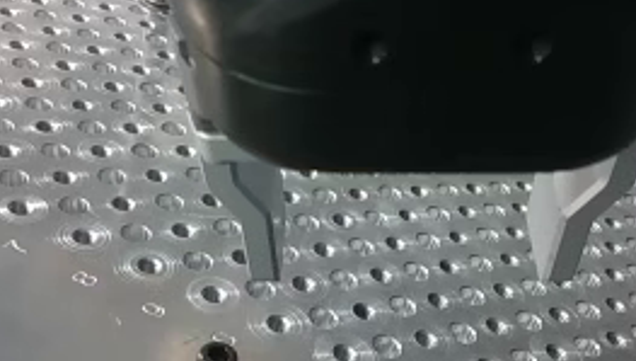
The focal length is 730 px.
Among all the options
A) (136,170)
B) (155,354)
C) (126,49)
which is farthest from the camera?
(126,49)

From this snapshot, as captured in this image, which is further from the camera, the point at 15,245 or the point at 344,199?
the point at 344,199

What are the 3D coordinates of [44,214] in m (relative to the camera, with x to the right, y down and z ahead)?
(-0.077, 0.010, 0.214)

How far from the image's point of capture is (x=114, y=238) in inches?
8.38

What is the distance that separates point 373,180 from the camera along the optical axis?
0.917ft

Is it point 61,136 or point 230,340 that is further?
point 61,136

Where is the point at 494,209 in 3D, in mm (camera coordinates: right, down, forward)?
(70, 11, 288)

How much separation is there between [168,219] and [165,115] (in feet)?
0.21

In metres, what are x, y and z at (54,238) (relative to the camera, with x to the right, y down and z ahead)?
(-0.072, 0.016, 0.206)

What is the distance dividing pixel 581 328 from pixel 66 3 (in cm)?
25.0

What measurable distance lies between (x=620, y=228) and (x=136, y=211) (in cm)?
19.8

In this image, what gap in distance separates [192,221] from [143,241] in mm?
18

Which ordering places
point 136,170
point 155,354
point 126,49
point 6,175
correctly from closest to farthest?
point 155,354
point 6,175
point 136,170
point 126,49

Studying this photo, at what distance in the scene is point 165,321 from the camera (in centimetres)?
19.2

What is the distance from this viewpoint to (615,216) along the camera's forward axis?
311mm

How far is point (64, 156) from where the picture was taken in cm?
23.9

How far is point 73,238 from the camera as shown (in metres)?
0.21

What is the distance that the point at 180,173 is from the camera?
0.25 meters

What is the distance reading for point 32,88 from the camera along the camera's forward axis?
0.876 ft

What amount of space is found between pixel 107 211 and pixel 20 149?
0.04 m

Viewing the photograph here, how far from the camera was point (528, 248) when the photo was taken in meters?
0.27
